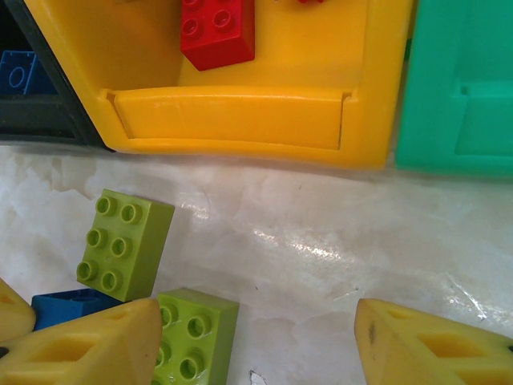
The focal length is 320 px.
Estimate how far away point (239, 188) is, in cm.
15.4
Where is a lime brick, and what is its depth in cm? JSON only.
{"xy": [196, 333], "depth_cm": 12.9}
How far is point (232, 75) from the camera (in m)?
0.161
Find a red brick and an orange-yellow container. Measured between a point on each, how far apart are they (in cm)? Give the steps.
Red brick: at (216, 32), depth ≈ 14.6 cm
Orange-yellow container: at (240, 120), depth ≈ 11.4 cm
Difference in the image plane ≈ 5.1 cm
Depth difference = 14.6 - 11.4 = 3.2 cm
Straight-line distance = √(difference in the image plane² + depth difference²) = √(5.1² + 3.2²) = 6.0 cm
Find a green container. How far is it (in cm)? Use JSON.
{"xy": [457, 88], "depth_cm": 8.0}
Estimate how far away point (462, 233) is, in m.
0.119
